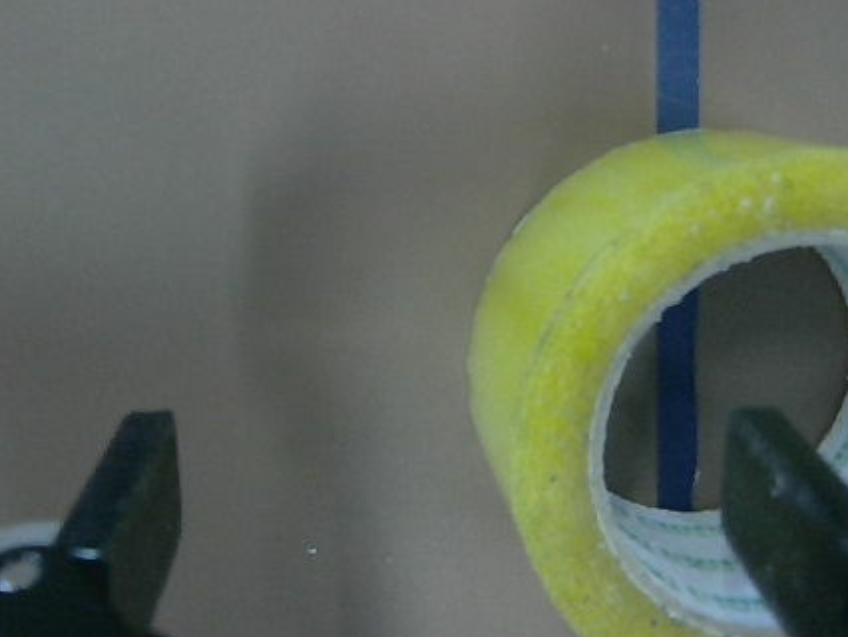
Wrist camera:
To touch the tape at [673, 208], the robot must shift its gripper 4 cm to the right, 4 cm up and 2 cm forward.
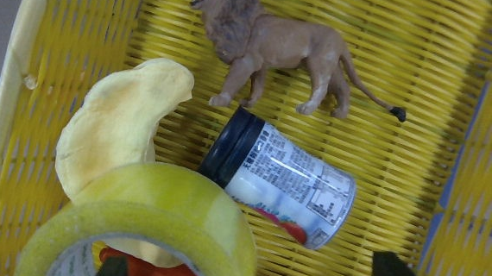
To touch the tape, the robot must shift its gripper 3 cm to the left, 2 cm up and 1 cm forward.
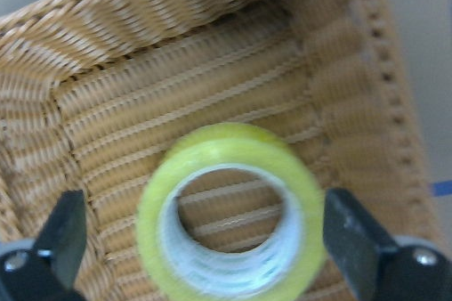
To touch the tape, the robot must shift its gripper 3 cm to the right, 9 cm down and 8 cm forward.
